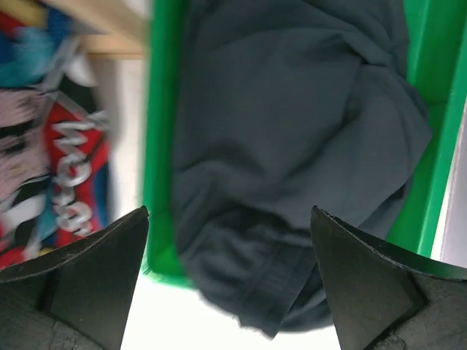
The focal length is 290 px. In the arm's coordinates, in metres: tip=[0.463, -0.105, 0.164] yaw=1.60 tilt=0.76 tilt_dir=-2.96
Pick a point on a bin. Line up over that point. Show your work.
Bin: at (162, 131)
Going straight down, the gripper lands at: (246, 185)
Offset right in the image: about -0.075 m
Offset up in the image: about 0.048 m
Image right, in the arm's axes = (cos(yaw), sin(yaw)) = (cos(1.60), sin(1.60)) = (-0.029, 1.000)
Image up, in the arm's axes = (-sin(yaw), cos(yaw)) = (-1.000, -0.029)
Move = offset right * image right + offset up * image up = -0.075 * (-0.029, 1.000) + 0.048 * (-1.000, -0.029) = (-0.046, -0.076) m
Goal = tip + move = (0.463, -0.105) + (-0.046, -0.076) = (0.417, -0.181) m
Length of the move = sqrt((-0.046)^2 + (-0.076)^2) = 0.089 m
Lined up already (within 0.02 m)? 0.089 >= 0.02, so no
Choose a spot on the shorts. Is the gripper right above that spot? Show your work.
Shorts: at (292, 124)
Going straight down, the gripper lands at: (246, 185)
Offset right in the image: about 0.040 m
Offset up in the image: about 0.053 m
Image right, in the arm's axes = (cos(yaw), sin(yaw)) = (cos(1.60), sin(1.60)) = (-0.029, 1.000)
Image up, in the arm's axes = (-sin(yaw), cos(yaw)) = (-1.000, -0.029)
Move = offset right * image right + offset up * image up = 0.040 * (-0.029, 1.000) + 0.053 * (-1.000, -0.029) = (-0.054, 0.038) m
Goal = tip + move = (0.463, -0.105) + (-0.054, 0.038) = (0.409, -0.067) m
Length of the move = sqrt((-0.054)^2 + 0.038^2) = 0.066 m
Lined up (within 0.02 m)? 0.066 >= 0.02, so no
